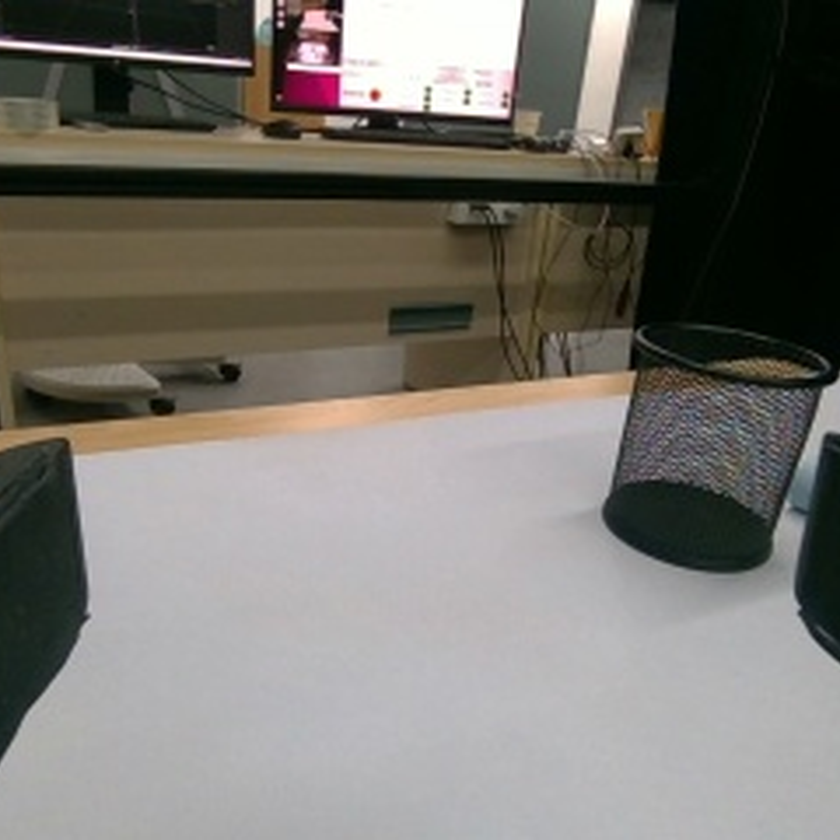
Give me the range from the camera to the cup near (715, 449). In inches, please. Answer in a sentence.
The cup near (715, 449) has a depth from the camera of 13.4 inches.
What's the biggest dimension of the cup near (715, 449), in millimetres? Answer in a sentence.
The span of the cup near (715, 449) along its longest direction is 125 millimetres.
